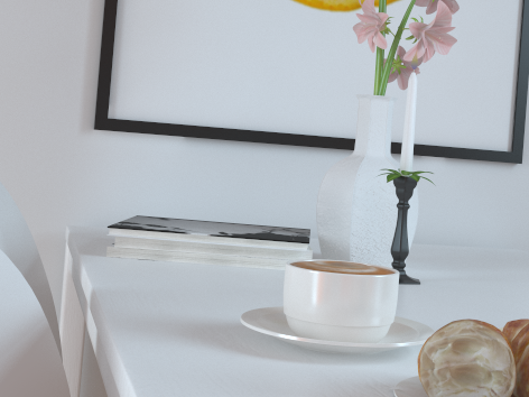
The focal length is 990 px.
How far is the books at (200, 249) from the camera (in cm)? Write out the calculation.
Edge pixels: (112, 244), (312, 255)
Real size ~ 27.5 cm
Size in the image = sqrt((312 - 112)**2 + (255 - 244)**2) = 200 px
Depth = focal length * real size / size in the image = 990 * 27.5 / 200 = 136.1 cm
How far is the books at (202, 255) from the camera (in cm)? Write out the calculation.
Edge pixels: (107, 247), (288, 262)
Real size ~ 25.1 cm
Size in the image = sqrt((288 - 107)**2 + (262 - 247)**2) = 182 px
Depth = focal length * real size / size in the image = 990 * 25.1 / 182 = 136.5 cm
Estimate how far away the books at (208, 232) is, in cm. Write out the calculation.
Edge pixels: (111, 225), (310, 241)
Real size ~ 27.3 cm
Size in the image = sqrt((310 - 111)**2 + (241 - 225)**2) = 200 px
Depth = focal length * real size / size in the image = 990 * 27.3 / 200 = 135.1 cm
